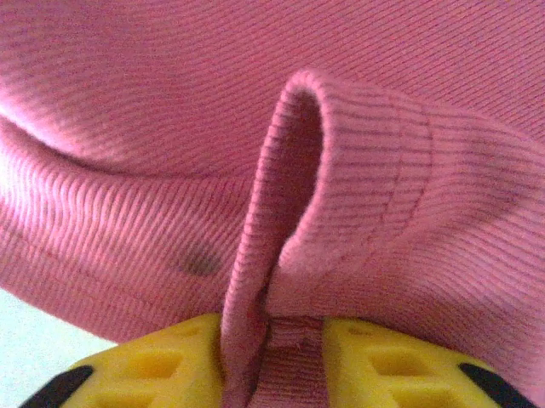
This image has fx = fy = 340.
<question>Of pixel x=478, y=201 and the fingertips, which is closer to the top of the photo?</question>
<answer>Pixel x=478, y=201</answer>
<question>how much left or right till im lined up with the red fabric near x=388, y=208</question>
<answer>Right 0.019 m</answer>
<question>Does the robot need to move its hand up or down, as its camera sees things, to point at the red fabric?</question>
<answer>Up</answer>
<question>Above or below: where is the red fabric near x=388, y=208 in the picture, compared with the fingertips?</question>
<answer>Above</answer>
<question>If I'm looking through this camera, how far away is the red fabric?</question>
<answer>0.057 m</answer>
